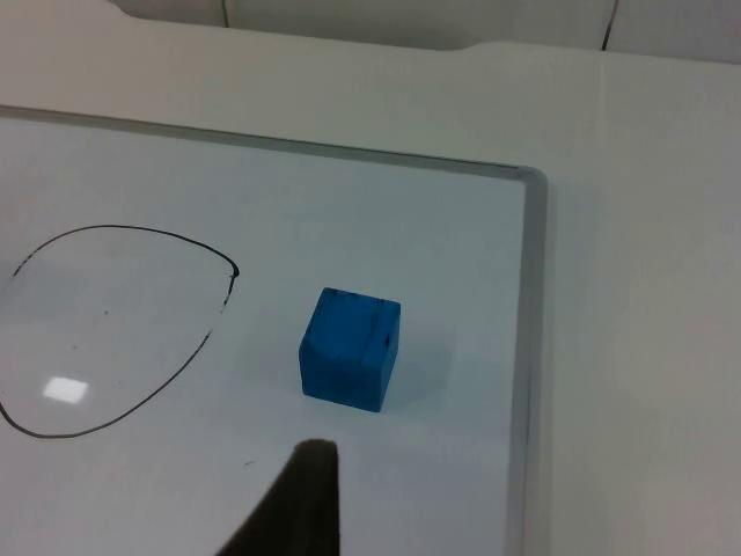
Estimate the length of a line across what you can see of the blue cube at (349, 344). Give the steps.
Actual size ≈ 6.6 cm
Endpoints: (336, 402), (361, 295)
Size in the image = √((361 - 336)² + (402 - 295)²) = 110 px
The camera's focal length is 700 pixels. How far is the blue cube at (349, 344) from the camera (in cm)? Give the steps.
Depth = focal length · actual size / size in the image = 700 · 6.6 / 110 = 42.0 cm
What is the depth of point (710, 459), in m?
0.405
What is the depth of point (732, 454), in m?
0.407
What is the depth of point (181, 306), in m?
0.476
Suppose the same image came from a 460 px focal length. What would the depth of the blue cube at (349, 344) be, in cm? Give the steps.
Depth = focal length · actual size / size in the image = 460 · 6.6 / 110 = 27.6 cm
